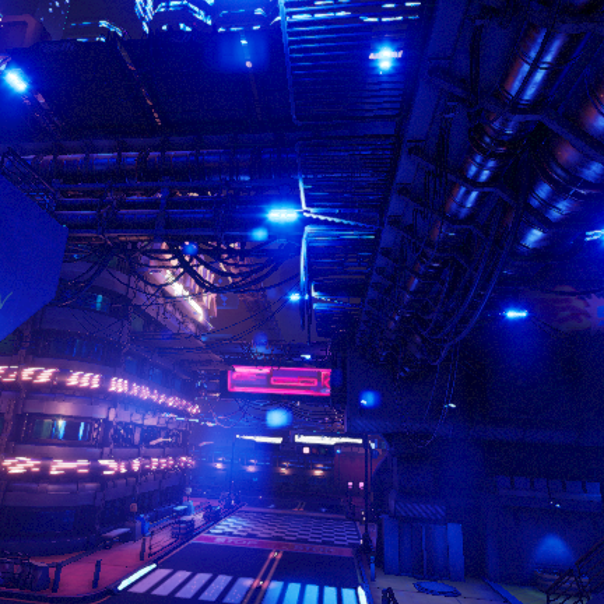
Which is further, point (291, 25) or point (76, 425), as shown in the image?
point (76, 425)

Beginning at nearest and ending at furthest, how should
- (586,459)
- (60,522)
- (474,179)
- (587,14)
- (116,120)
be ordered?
(587,14), (474,179), (116,120), (60,522), (586,459)

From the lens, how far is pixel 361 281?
1766 centimetres

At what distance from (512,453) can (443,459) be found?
398cm

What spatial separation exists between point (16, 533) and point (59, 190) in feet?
57.5

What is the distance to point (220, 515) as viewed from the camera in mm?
38340

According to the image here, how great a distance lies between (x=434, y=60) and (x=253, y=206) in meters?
12.4

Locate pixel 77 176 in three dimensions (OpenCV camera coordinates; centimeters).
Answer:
(-1001, -554, 1926)

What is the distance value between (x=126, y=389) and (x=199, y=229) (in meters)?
13.9

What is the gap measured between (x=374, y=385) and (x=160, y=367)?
58.3ft

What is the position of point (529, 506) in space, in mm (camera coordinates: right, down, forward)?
(11861, 10835, 24372)

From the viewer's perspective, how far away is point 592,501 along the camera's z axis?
24.4 m

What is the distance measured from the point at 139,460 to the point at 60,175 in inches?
728

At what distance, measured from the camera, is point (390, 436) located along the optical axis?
88.3 ft

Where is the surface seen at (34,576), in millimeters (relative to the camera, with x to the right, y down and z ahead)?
(-10841, 11105, 16966)

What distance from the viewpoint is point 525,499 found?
2448cm

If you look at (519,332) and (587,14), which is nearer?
(587,14)

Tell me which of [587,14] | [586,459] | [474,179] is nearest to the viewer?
[587,14]

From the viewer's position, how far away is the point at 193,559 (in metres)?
24.0

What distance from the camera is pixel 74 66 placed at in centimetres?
1608

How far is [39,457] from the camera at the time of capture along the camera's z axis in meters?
22.5

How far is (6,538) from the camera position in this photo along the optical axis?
21.3m

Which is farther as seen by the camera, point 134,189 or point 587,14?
point 134,189
